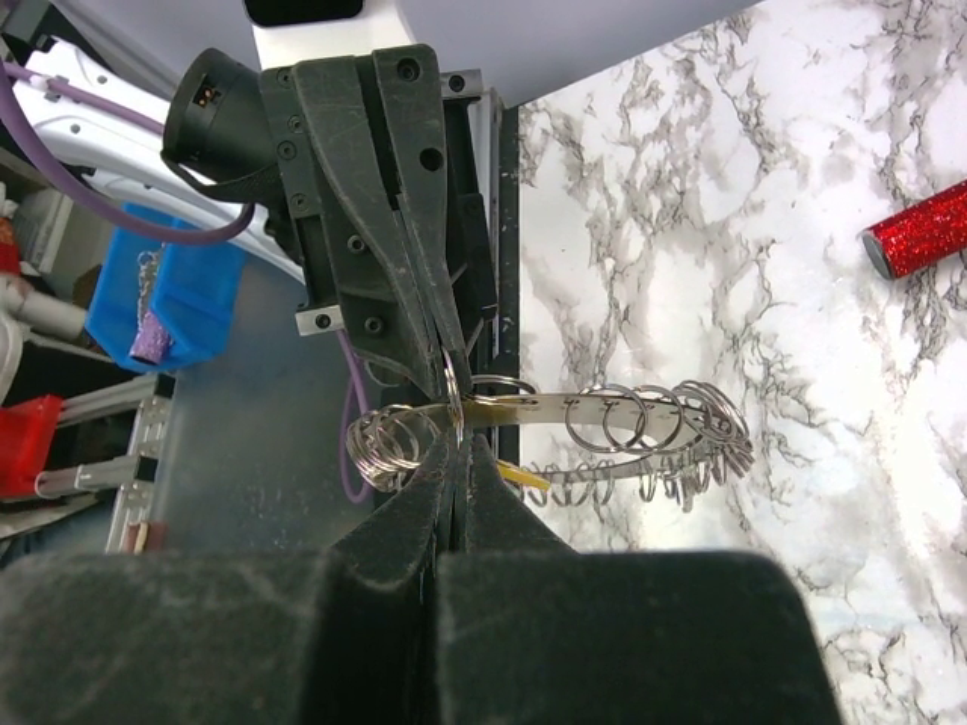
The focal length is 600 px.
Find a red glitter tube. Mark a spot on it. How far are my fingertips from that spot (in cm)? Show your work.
Where the fingertips would meet: pixel (463, 444), depth ≈ 14.9 cm
Red glitter tube: pixel (922, 234), depth ≈ 36.6 cm
Ahead = object depth − fingertip depth = 36.6 − 14.9 = 21.7 cm
Right of the fingertips ≈ 27.7 cm
Down from the fingertips ≈ -10.1 cm
Distance = √(ahead² + right² + down²) = √(21.7² + 27.7² + (-10.1)²) = 36.6 cm
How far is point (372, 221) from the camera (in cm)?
18.1
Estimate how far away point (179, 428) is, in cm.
78.2
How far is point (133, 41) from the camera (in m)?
0.646
